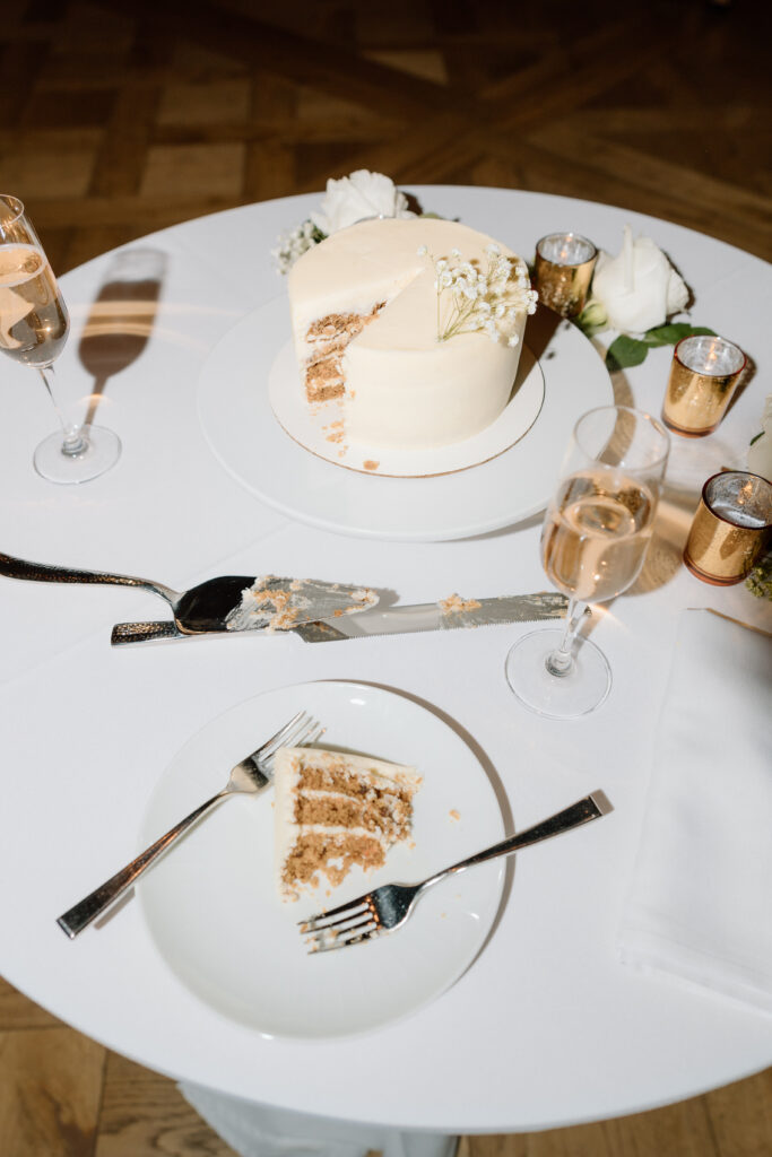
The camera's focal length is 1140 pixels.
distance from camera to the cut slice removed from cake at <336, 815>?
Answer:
approximately 639 millimeters
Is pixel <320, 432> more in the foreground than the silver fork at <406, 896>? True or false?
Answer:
false
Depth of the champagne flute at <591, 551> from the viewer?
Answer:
approximately 641 millimeters
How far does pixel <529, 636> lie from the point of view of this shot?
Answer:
approximately 747 millimeters
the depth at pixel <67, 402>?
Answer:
approximately 910 millimeters
